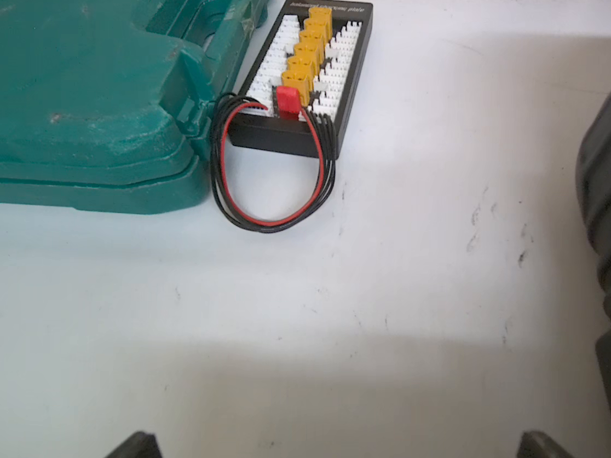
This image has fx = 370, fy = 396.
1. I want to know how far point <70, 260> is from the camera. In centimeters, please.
19.1 centimeters
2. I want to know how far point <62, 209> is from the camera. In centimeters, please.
20.9 centimeters
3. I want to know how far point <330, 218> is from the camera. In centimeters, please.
19.1 centimeters
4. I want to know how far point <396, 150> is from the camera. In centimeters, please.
21.3 centimeters
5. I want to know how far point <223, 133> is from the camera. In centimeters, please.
19.6 centimeters
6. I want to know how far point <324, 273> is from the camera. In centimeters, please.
17.3 centimeters
